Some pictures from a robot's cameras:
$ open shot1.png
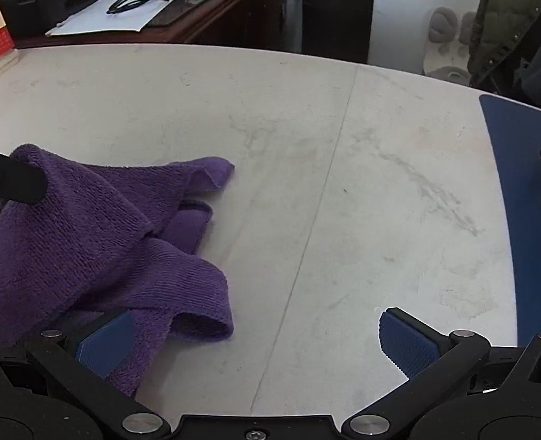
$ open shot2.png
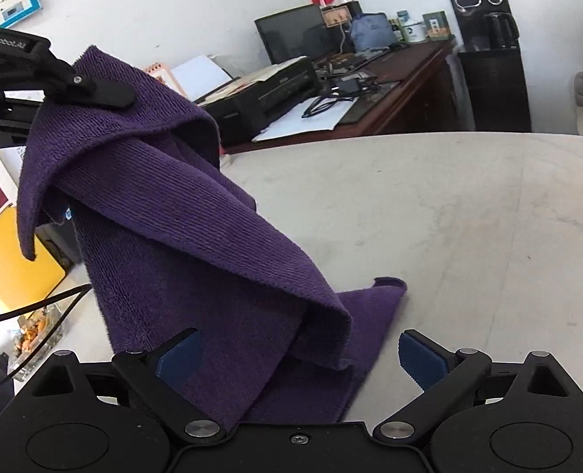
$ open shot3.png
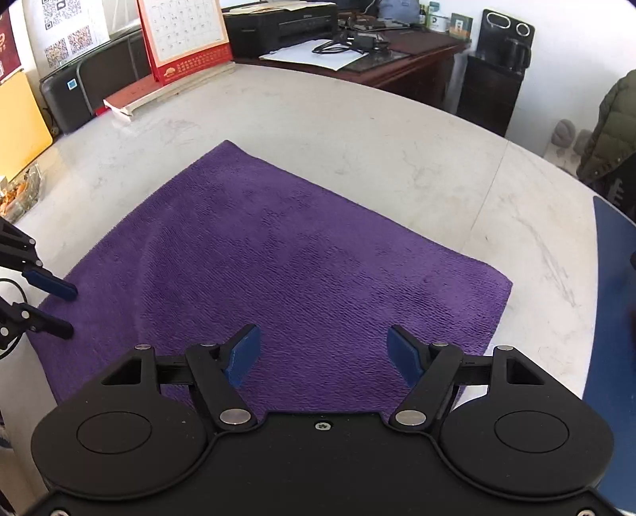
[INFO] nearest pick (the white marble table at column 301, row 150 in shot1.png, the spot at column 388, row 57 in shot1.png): The white marble table at column 301, row 150 in shot1.png
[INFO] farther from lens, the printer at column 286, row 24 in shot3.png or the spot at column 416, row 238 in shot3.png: The printer at column 286, row 24 in shot3.png
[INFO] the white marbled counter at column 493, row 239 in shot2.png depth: 239 mm
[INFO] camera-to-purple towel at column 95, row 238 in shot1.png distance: 191 mm
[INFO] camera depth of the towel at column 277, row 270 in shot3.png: 218 mm
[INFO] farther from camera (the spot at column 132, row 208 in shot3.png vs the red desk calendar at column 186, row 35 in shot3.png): The red desk calendar at column 186, row 35 in shot3.png
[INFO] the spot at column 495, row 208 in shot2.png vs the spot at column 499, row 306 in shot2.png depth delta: 73 mm
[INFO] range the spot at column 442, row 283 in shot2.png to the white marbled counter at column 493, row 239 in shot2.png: 64 mm
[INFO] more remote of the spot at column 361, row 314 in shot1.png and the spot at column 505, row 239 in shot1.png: The spot at column 505, row 239 in shot1.png
